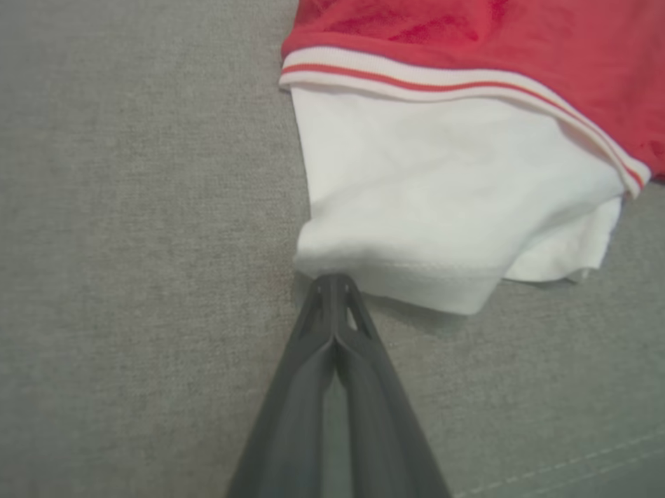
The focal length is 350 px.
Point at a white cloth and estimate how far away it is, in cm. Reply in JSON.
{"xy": [466, 194], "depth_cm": 10.5}
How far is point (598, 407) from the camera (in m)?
0.111
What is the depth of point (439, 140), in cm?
12.1
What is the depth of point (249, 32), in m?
0.160
